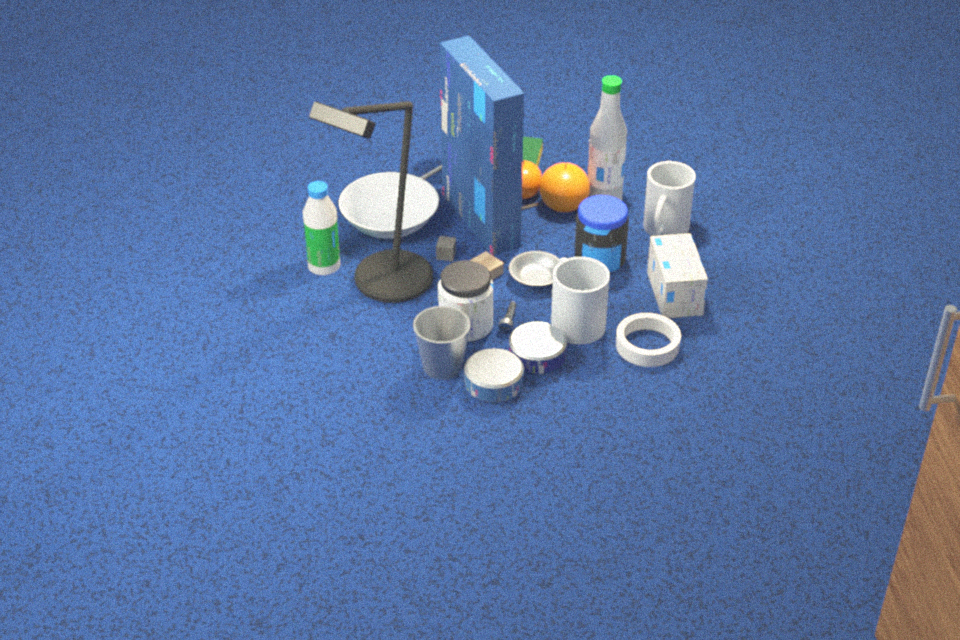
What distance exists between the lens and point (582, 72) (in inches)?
111.87

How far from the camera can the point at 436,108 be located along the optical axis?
2.744 m

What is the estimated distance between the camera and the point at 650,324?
2262mm

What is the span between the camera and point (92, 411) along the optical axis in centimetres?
213.1

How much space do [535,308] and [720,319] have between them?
28.4cm

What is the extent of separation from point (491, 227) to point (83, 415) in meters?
0.695

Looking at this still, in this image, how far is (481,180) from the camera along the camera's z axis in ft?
7.728

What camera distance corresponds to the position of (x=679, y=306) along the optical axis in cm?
227.6

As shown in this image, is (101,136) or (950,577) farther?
(101,136)

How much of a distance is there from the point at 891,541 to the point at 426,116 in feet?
3.946

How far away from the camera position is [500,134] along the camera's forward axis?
226.3 centimetres

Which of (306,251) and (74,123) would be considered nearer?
(306,251)

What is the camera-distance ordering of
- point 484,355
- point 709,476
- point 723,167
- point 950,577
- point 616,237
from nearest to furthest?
point 950,577
point 709,476
point 484,355
point 616,237
point 723,167

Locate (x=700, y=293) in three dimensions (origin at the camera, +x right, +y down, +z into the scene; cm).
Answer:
(33.5, -4.0, 226.4)

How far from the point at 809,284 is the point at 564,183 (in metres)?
0.427

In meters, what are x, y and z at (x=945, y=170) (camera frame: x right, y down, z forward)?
(0.810, -0.260, 2.592)

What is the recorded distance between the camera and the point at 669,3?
3048 mm
